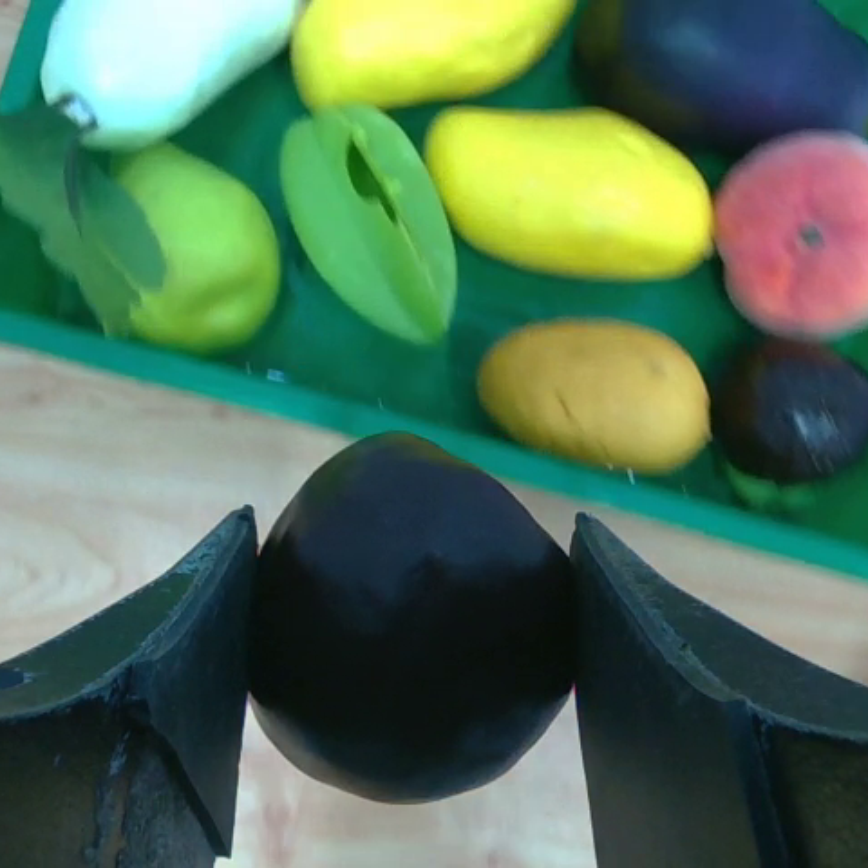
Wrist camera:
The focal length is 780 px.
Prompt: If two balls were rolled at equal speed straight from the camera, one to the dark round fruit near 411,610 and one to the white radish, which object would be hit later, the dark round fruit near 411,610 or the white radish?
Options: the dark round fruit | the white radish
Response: the white radish

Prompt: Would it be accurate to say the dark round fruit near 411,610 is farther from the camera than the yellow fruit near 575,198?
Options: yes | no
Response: no

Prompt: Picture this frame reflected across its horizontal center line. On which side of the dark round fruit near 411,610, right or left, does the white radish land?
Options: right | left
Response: left

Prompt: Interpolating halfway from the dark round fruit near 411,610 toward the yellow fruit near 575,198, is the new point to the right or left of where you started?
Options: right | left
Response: right

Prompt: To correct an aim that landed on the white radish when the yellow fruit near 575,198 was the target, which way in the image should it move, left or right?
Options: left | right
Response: right

